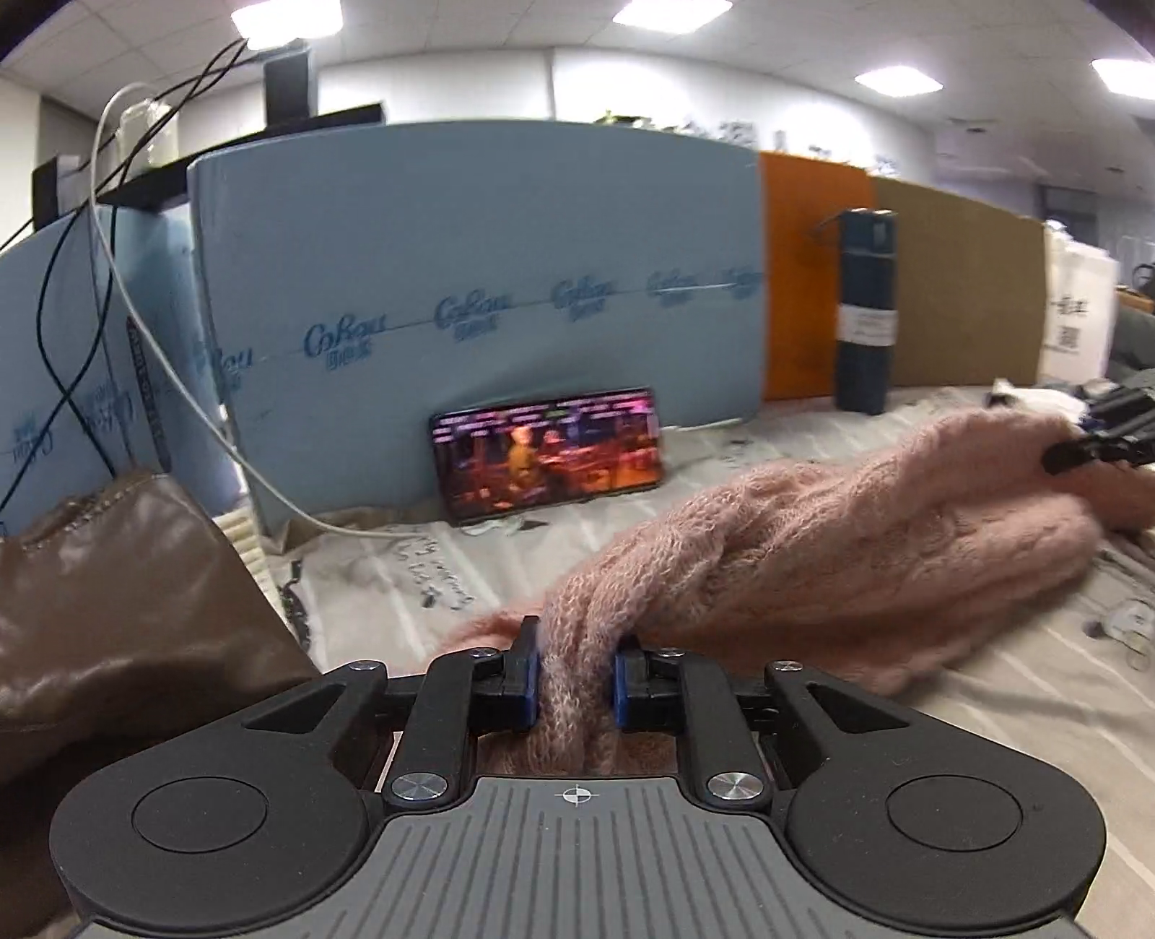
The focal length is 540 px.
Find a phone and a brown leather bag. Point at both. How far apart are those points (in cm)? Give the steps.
Phone: at (549, 456), depth ≈ 36.5 cm
Brown leather bag: at (123, 593), depth ≈ 15.5 cm
Offset across the image ≈ 17.5 cm
Depth offset = 36.5 − 15.5 = 21.0 cm
Distance = √(offset across the image² + depth offset²) = √(17.5² + 21.0²) = 27.3 cm
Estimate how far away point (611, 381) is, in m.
0.41
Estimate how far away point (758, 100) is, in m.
3.54
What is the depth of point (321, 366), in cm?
29.8
